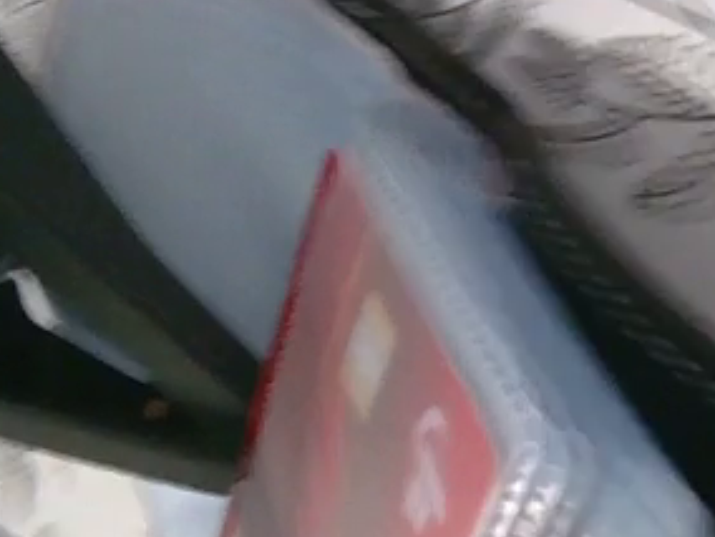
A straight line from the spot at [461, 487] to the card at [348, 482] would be 2.4 cm long.
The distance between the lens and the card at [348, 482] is 10.9 cm.
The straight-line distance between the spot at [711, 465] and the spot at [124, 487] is 15.9 cm.
